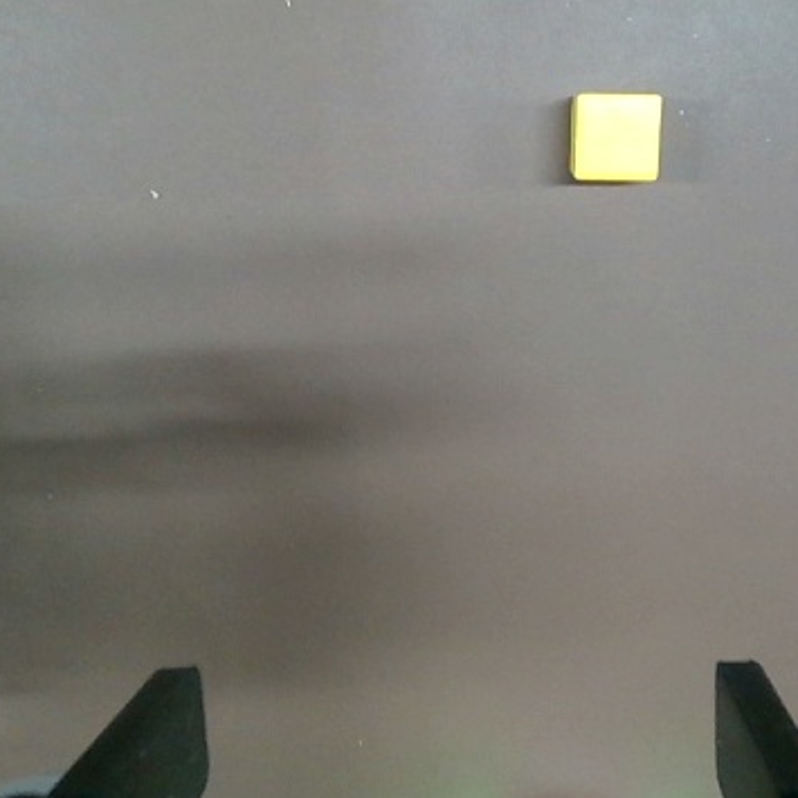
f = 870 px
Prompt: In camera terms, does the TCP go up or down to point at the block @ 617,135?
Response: Up

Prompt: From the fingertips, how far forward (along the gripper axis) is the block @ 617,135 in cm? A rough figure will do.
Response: 37 centimetres

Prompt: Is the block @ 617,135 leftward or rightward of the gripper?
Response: Right

